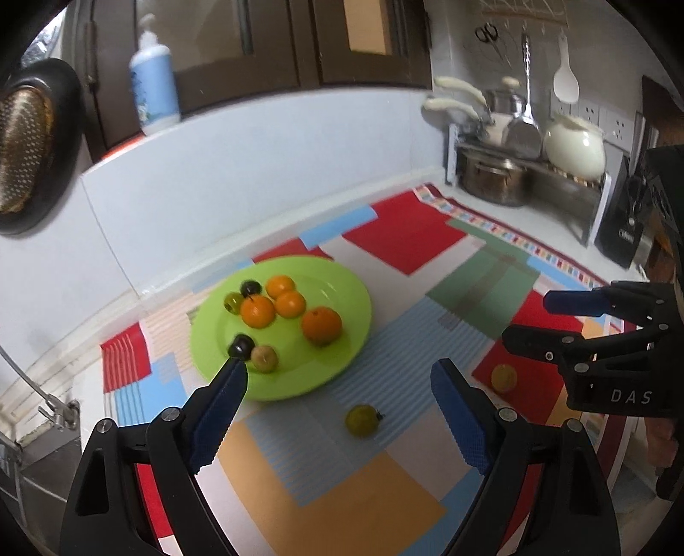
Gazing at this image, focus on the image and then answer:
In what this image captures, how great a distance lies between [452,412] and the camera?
0.083m

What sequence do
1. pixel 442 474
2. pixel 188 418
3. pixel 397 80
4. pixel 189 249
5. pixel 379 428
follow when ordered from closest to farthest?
1. pixel 188 418
2. pixel 442 474
3. pixel 379 428
4. pixel 189 249
5. pixel 397 80

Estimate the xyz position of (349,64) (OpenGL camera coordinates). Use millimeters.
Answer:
(21, 442, -373)

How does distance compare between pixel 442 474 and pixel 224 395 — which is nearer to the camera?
pixel 224 395

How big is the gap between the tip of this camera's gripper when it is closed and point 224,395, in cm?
6.3

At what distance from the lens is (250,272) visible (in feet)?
1.184

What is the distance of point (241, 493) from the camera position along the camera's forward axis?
160 mm

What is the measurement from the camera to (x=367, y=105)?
38.3cm

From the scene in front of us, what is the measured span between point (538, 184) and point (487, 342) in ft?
2.002

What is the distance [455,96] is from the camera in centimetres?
48.3

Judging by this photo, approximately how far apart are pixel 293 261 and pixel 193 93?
1.027ft

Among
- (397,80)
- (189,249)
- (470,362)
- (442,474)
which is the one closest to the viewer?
(442,474)

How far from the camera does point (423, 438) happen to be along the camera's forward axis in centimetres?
18.9

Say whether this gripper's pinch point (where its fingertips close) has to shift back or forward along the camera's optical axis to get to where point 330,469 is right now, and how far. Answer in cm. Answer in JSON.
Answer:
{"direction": "forward", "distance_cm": 4.7}

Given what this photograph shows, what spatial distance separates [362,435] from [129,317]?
35.5 cm

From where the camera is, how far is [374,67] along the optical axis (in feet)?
1.323

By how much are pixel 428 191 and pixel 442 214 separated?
8.8 cm

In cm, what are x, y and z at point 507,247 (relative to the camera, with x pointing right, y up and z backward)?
(29.2, 7.4, -38.2)

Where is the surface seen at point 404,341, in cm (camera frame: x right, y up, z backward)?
(6.9, -5.5, -27.0)

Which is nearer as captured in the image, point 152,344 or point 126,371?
point 126,371

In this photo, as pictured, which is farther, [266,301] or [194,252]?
[194,252]

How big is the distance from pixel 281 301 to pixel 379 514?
0.777ft

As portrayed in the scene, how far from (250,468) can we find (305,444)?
0.055 meters

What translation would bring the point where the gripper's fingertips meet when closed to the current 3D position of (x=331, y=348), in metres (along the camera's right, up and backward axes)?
(-0.007, -0.024, -0.128)

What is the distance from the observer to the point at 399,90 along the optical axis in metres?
0.409

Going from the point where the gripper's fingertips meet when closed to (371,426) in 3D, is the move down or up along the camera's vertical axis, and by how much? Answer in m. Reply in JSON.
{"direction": "down", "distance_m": 0.074}

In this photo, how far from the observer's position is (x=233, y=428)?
210 mm
